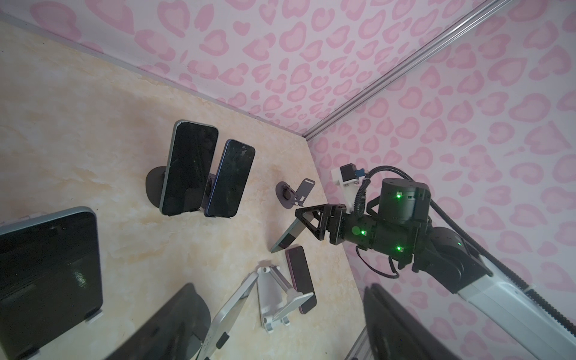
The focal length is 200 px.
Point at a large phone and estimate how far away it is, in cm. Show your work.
Pixel: (195, 138)
Endpoints: (178, 214), (197, 123)
Apparent span = √((197 − 178)² + (214 − 123)²) = 93 px
Physical span ≈ 14.6 cm
Depth = focal length × physical span ÷ apparent span = 200 × 14.6 ÷ 93 = 31.4 cm
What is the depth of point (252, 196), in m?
0.53
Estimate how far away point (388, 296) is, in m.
0.08
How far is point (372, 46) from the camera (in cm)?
60.5
